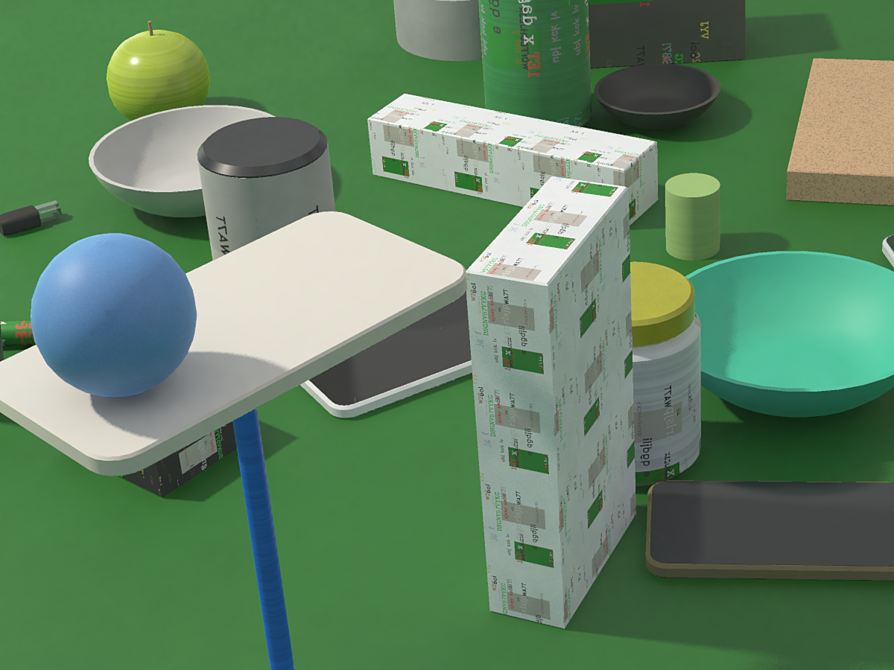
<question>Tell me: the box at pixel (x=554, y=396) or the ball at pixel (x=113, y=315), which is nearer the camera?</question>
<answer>The ball.</answer>
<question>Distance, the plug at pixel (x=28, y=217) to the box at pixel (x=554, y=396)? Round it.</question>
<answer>0.6 meters.</answer>
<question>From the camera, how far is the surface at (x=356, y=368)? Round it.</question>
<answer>1.0 meters.</answer>
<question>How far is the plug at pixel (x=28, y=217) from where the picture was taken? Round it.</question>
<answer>1.2 meters.</answer>
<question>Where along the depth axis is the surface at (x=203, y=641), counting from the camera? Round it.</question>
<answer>0.9 meters.</answer>
